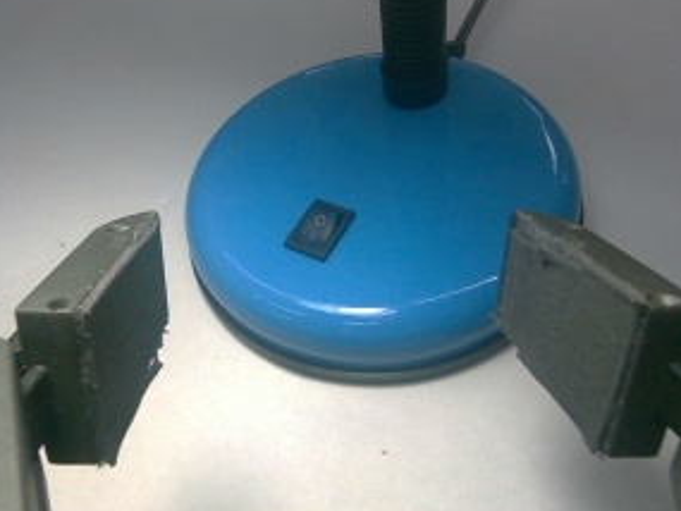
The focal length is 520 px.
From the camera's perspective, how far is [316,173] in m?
0.18

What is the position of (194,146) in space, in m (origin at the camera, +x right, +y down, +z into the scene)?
(-0.067, -0.050, 0.234)

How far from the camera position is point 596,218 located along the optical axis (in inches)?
7.38

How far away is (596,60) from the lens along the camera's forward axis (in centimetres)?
23.6

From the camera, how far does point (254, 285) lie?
0.16 metres

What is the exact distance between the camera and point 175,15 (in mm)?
307

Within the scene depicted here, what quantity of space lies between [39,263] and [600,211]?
21.6cm

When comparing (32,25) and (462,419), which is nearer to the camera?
(462,419)

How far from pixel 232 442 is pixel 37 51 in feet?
0.93

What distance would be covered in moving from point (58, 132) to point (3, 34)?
0.14 meters

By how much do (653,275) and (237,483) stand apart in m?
0.12

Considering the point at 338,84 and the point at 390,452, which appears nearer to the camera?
the point at 390,452

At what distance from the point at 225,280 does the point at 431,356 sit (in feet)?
0.22

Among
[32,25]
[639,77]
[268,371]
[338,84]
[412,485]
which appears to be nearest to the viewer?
[412,485]

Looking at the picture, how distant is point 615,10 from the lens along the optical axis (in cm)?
25.5

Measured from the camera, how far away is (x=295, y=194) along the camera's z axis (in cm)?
17.5

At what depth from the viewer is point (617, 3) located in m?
0.26

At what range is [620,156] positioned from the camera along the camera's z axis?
20.2 cm

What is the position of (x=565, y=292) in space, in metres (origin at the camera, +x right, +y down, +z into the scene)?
(0.037, 0.006, 0.089)

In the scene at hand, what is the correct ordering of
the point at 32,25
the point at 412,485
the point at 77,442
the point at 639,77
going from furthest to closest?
the point at 32,25
the point at 639,77
the point at 412,485
the point at 77,442

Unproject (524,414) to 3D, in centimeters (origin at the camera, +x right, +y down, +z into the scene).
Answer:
(5.2, 4.5, 15.2)

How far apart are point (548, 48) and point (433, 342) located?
0.544 ft

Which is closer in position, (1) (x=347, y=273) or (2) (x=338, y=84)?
(1) (x=347, y=273)
